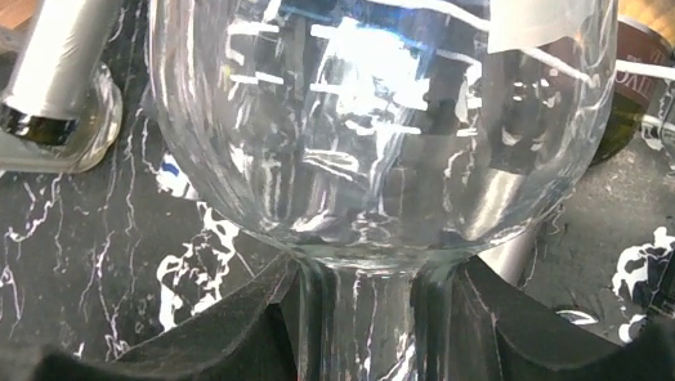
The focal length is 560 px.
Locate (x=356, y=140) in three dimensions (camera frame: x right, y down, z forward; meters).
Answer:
(0.003, -0.008, 0.093)

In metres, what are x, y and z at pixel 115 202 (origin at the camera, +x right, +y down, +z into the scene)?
(-0.157, 0.008, 0.411)

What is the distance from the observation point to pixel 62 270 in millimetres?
428

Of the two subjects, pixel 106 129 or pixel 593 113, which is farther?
pixel 106 129

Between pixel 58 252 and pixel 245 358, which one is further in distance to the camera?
pixel 58 252

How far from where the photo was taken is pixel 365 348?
11.0 centimetres

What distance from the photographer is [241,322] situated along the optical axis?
88 mm

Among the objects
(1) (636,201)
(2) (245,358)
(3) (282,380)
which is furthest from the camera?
(1) (636,201)

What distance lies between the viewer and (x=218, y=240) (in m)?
0.378

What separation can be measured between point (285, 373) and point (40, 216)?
0.402m

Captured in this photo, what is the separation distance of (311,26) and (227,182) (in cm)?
3.2

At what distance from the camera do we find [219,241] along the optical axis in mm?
377

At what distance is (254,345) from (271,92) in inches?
1.61

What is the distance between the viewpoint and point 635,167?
0.924 feet

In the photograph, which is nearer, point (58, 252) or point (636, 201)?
point (636, 201)

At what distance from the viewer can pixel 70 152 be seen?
0.388 m

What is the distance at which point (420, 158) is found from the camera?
0.094m

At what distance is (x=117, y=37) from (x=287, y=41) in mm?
366

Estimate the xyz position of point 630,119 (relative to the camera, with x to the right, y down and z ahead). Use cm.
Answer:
(12.6, -3.1, 23.0)

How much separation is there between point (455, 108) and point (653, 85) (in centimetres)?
18.3

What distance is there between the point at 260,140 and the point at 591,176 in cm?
24.4

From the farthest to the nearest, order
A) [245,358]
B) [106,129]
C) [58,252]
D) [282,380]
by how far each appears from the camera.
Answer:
[58,252] > [106,129] > [282,380] > [245,358]

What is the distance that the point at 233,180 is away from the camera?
0.102 meters
